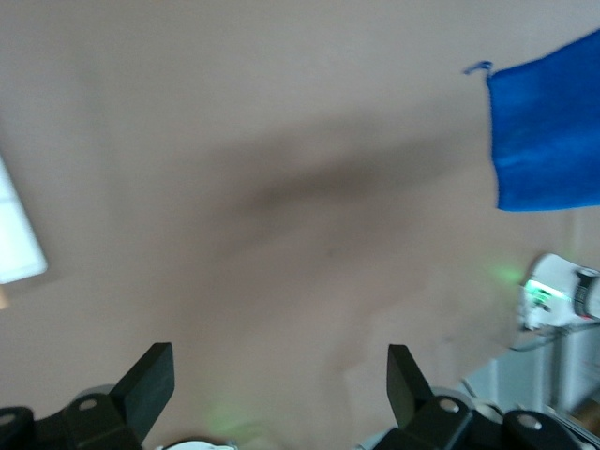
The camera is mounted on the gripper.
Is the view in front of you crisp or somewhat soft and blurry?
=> Somewhat soft and blurry
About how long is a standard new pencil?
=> A standard new pencil is about 19 centimetres long.
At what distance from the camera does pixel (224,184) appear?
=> It's roughly 23 in from the lens.
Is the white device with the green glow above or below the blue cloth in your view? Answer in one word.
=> Below
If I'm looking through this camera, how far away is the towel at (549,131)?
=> I'd say 13 in.
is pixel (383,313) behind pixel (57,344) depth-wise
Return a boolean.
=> True
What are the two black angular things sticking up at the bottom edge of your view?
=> Gripper fingers
